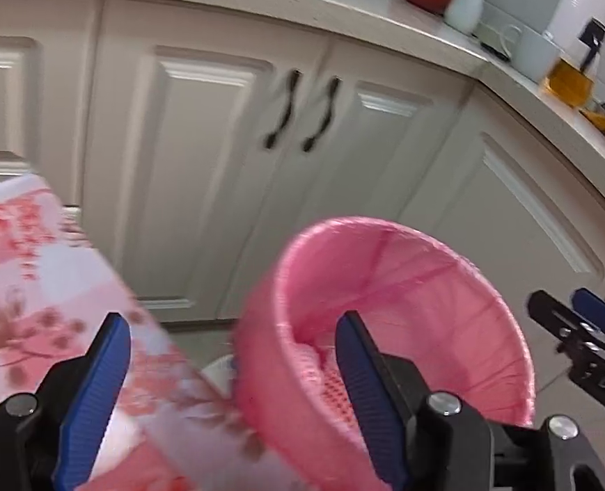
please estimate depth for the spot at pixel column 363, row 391 About 101 millimetres from the camera.
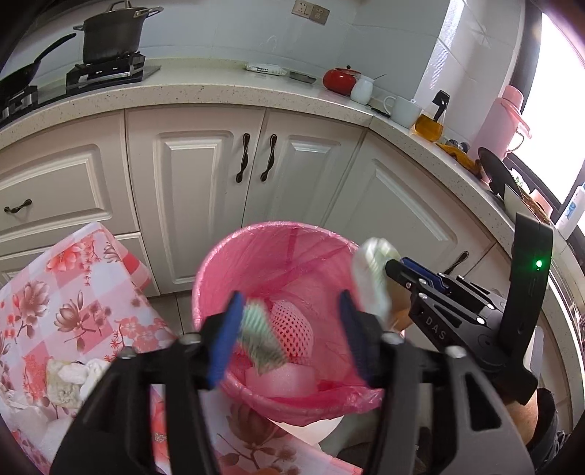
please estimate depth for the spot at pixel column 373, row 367 About 69 millimetres from the camera.
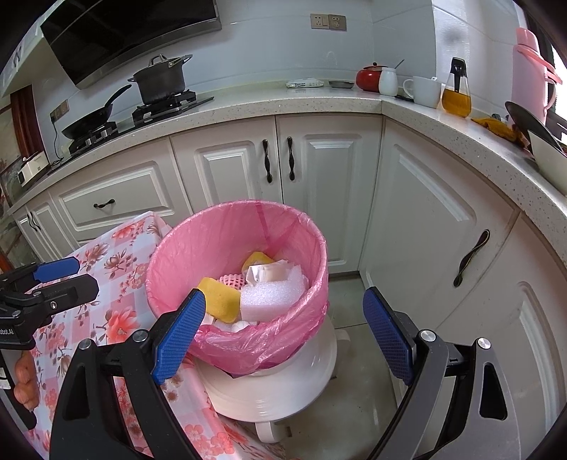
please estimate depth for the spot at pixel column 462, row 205 About 283 millimetres from the camera.
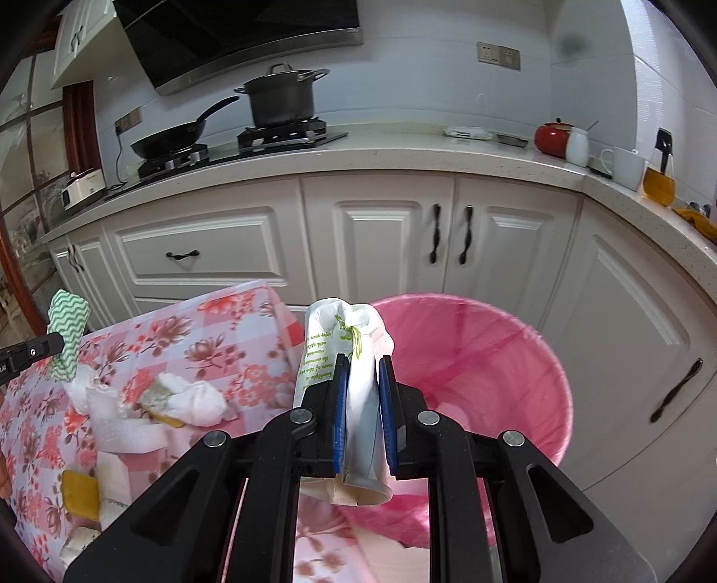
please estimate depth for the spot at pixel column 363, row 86 About 807 millimetres from the camera.
